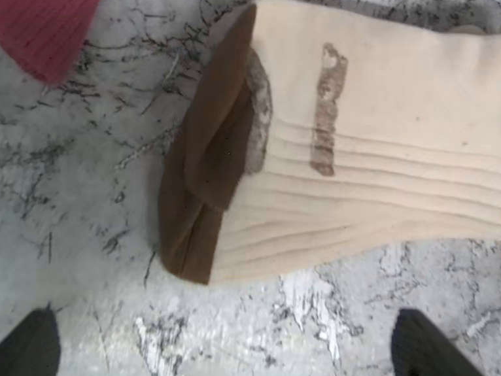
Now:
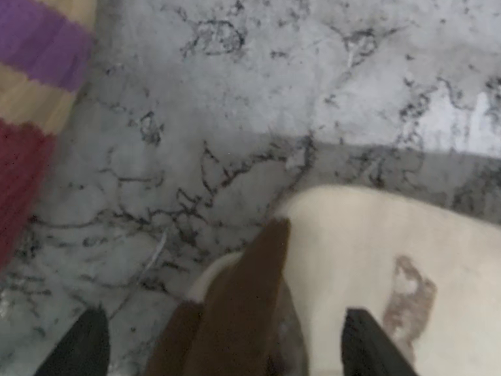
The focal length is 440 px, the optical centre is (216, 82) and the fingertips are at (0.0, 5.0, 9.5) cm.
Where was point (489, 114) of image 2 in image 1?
out of view
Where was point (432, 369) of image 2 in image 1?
[348, 119]
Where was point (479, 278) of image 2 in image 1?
[372, 50]
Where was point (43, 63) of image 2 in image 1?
out of view
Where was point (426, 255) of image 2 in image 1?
[340, 40]
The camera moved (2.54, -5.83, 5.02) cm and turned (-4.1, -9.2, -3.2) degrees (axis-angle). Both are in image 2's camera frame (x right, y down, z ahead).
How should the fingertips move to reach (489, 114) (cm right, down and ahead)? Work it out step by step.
Same point in image 1: out of view, so can't triangulate
Depth: about 12.2 cm
Right of the camera = (x - centre x) * depth / focal length = (489 - 216) * 12.2 / 440 = 7.6 cm
Down from the camera = (y - centre y) * depth / focal length = (114 - 82) * 12.2 / 440 = 0.9 cm
Offset = (right, down, depth) - fingertips = (7.6, 0.9, 12.2) - (0.0, 5.0, 9.5) = (7.6, -4.1, 2.7) cm
Is that point where the fingertips would close? no
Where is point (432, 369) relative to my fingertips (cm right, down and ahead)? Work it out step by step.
Same point in image 1: (348, 119)
Lens distortion: small
Corrected for the turn = (348, 119) rotated by (4.1, 9.2, 3.2) degrees = (427, 99)
Disparity in y = 99 - 369 = -270 px
Pixels from centre = 99 - 82 = 17 px
Depth = (focal length * move down - pixels from centre * move ahead) / disparity = (440 * (-5.83) - 17 * 5.02) / (-270) = (-2565.2 - 85.34) / (-270) = -2650.54 / (-270) = 9.8 cm
Right of the camera: about 4.8 cm
Down from the camera: about 6.0 cm
Offset = (right, down, depth) - fingertips = (4.8, 6.0, 9.8) - (0.0, 5.0, 9.5) = (4.8, 1.0, 0.3) cm
Is that point where the fingertips would close? maybe
